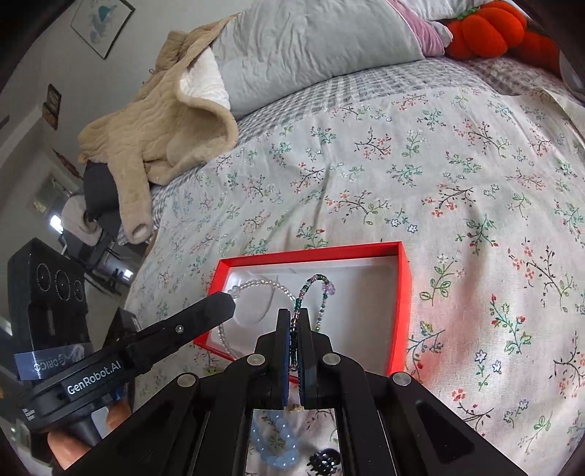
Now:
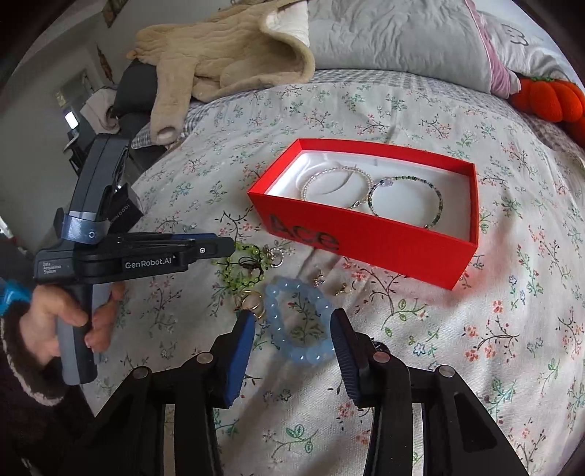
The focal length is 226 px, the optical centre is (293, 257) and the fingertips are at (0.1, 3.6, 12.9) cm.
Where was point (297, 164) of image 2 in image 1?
[230, 286]
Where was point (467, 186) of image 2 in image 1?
[395, 274]
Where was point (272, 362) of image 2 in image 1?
[260, 464]
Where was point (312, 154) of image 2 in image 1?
[239, 272]
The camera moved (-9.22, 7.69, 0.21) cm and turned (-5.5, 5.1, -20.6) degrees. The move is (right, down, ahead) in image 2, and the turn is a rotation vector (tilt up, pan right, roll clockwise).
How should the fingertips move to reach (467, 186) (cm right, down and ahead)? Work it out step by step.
In image 1: (395, 274)
Lens distortion: too large to triangulate
Estimated depth ~ 13.5 cm
Right of the camera ~ 13.9 cm
Down from the camera ~ -5.7 cm
Offset = (right, down, depth) - fingertips = (13.9, -5.7, 13.5) - (0.1, 3.6, 12.9) = (13.8, -9.3, 0.6) cm
Between the fingers? no
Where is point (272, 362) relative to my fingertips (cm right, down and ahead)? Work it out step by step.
In image 1: (260, 464)
Lens distortion: too large to triangulate
Estimated depth ~ 15.3 cm
Right of the camera ~ -1.5 cm
Down from the camera ~ 7.7 cm
Offset = (right, down, depth) - fingertips = (-1.5, 7.7, 15.3) - (0.1, 3.6, 12.9) = (-1.6, 4.1, 2.4) cm
Between the fingers? no
